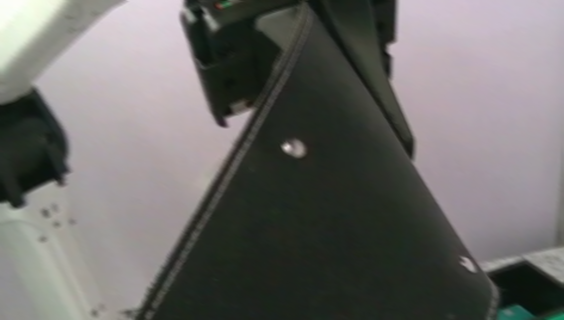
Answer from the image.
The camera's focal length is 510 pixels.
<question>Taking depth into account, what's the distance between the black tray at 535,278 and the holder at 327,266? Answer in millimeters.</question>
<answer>700 millimeters</answer>
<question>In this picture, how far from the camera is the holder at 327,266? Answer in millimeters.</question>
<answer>125 millimeters</answer>
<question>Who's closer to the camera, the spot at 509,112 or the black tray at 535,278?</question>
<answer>the black tray at 535,278</answer>
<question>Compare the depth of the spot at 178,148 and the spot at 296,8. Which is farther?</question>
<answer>the spot at 178,148</answer>
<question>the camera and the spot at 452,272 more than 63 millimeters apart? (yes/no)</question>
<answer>yes</answer>
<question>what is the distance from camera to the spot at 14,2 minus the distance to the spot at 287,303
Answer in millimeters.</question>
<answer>244 millimeters</answer>
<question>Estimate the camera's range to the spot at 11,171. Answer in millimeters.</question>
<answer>425 millimeters</answer>
